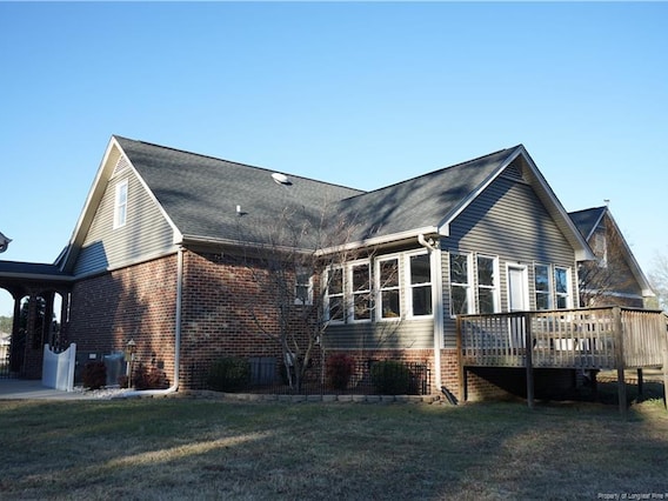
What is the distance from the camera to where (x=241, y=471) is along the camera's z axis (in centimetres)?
659

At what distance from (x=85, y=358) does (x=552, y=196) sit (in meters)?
14.3

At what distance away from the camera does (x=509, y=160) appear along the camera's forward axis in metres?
15.3

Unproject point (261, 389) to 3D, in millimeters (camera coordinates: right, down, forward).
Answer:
(-1638, 3161, 13784)

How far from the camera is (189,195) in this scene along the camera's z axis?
15.9 m

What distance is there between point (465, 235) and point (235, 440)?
8.27m

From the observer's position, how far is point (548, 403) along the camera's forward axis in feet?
44.8

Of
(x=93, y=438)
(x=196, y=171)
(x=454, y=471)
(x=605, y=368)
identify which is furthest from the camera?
(x=196, y=171)

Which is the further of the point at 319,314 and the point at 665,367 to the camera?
the point at 319,314

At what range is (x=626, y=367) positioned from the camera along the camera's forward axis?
10971mm

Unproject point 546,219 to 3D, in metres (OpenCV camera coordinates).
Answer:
(6.11, -0.90, 17.30)

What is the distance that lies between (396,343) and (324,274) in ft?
8.52

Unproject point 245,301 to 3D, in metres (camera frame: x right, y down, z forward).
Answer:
(-2.18, 1.26, 14.98)

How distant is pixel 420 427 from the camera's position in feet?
31.1

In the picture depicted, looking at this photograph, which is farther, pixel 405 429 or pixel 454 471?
pixel 405 429

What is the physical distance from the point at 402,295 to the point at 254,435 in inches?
261

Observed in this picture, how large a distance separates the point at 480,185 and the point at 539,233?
361cm

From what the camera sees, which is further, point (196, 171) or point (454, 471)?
point (196, 171)

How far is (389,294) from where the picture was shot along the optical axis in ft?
49.0

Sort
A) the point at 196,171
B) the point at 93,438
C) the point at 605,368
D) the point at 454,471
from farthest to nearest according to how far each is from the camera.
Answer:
the point at 196,171 > the point at 605,368 > the point at 93,438 > the point at 454,471

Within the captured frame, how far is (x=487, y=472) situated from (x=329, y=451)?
6.60 ft

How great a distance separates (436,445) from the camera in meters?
8.11

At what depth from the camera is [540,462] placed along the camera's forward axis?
712cm
